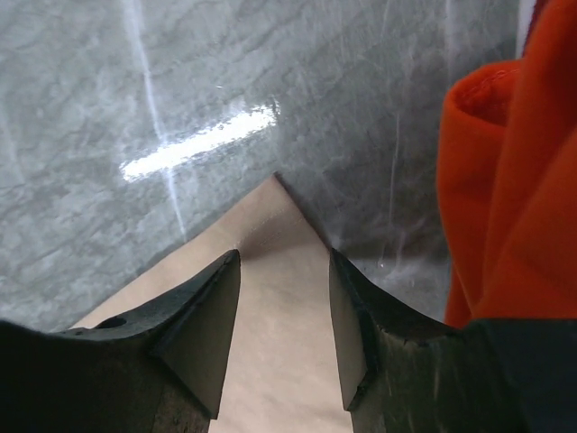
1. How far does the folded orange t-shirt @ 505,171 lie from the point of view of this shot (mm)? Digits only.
68
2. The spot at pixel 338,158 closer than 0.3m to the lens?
Yes
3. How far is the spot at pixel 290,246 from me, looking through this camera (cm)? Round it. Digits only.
16
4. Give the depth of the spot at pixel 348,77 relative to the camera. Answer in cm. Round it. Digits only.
13
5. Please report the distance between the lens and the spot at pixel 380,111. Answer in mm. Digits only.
131
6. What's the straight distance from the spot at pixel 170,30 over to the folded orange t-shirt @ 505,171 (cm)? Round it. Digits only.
12
